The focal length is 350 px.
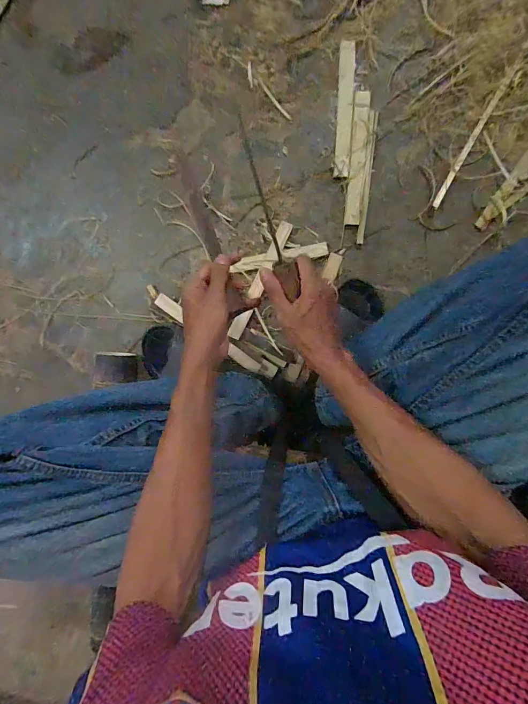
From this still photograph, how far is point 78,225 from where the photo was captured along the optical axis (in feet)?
2.143

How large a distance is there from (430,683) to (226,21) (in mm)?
864

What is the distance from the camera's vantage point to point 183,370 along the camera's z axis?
15.53 inches

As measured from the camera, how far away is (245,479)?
423 millimetres

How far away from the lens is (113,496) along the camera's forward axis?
1.210 ft

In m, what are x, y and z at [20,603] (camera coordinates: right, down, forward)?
(-0.505, 0.521, 0.729)

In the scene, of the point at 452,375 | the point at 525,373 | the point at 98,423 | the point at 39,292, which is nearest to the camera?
the point at 525,373

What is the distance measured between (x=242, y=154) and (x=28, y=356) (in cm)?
55.4

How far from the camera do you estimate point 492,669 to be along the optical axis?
0.186m

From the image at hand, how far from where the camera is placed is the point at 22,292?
66.4 centimetres

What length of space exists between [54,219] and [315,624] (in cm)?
73.6

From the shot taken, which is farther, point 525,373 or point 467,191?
point 467,191

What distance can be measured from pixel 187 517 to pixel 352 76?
70.9 centimetres

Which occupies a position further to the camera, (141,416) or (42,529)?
(141,416)

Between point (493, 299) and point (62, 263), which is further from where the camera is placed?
point (62, 263)

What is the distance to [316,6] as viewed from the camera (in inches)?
22.98

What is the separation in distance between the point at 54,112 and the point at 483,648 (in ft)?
2.949

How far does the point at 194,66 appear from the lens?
2.020ft

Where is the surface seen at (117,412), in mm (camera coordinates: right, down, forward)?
(-182, 75, 436)

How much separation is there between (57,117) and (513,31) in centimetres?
77.2

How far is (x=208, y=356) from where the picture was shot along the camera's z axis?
1.320ft

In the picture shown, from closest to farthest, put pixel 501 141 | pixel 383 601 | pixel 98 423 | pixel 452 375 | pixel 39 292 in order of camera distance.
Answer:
pixel 383 601 → pixel 452 375 → pixel 98 423 → pixel 501 141 → pixel 39 292

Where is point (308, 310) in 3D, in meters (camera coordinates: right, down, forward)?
(0.054, -0.050, 0.427)
